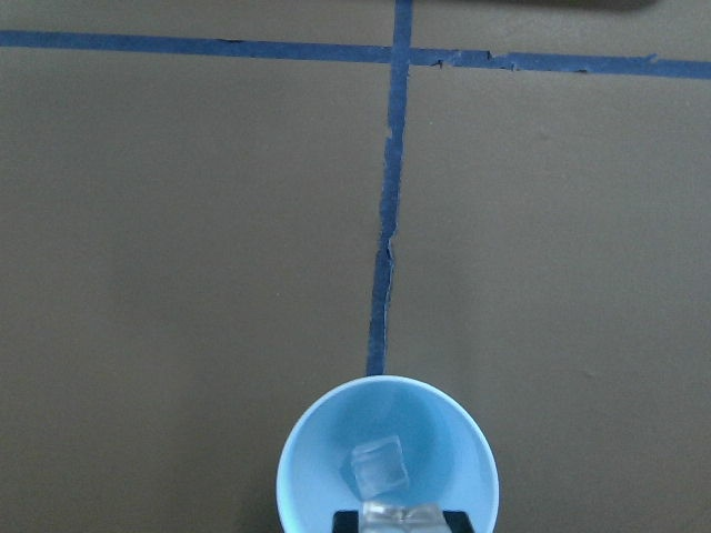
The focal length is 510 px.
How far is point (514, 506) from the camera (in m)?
0.251
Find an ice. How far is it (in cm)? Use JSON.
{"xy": [376, 460], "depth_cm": 24.8}
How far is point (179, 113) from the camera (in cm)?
28.2
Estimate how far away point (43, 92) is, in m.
0.287
